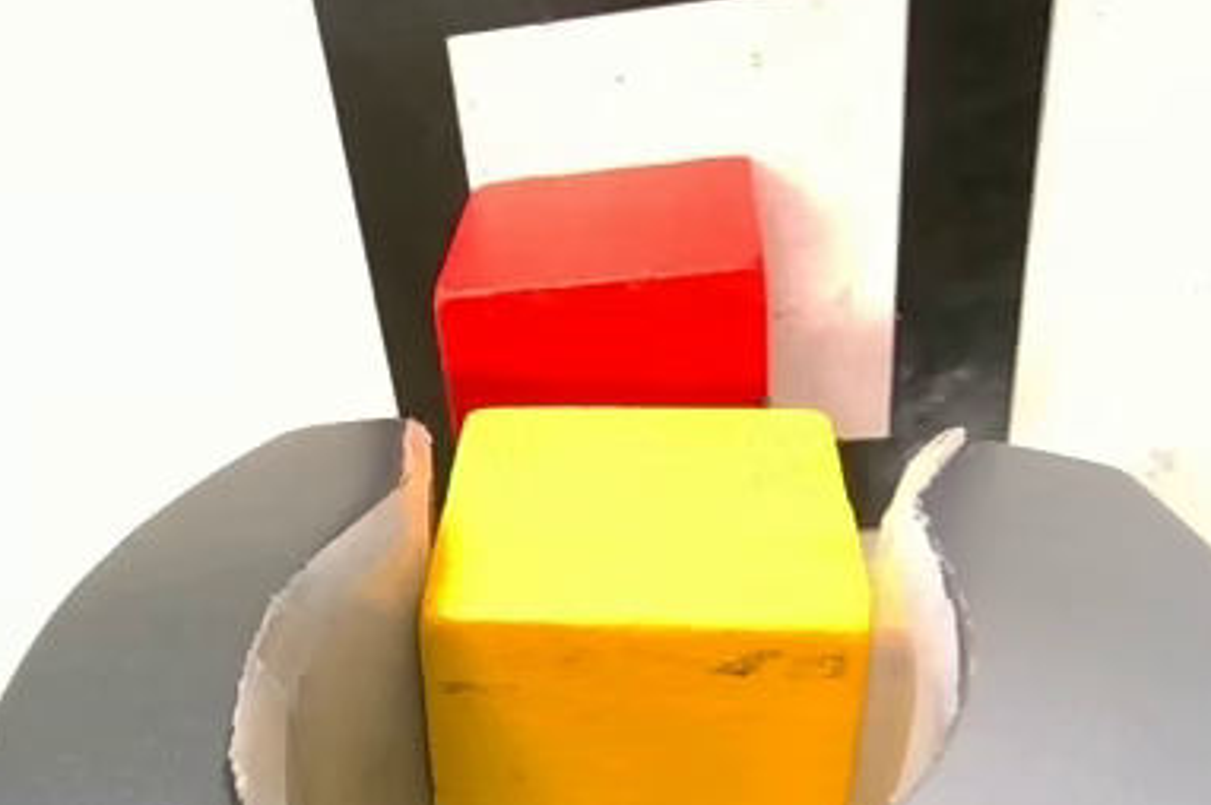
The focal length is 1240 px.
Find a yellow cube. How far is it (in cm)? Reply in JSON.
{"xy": [645, 597], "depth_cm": 10.9}
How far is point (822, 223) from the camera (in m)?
0.180
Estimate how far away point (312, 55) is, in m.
0.177
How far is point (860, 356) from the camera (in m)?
0.191
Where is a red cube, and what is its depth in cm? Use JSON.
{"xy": [588, 286], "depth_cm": 14.9}
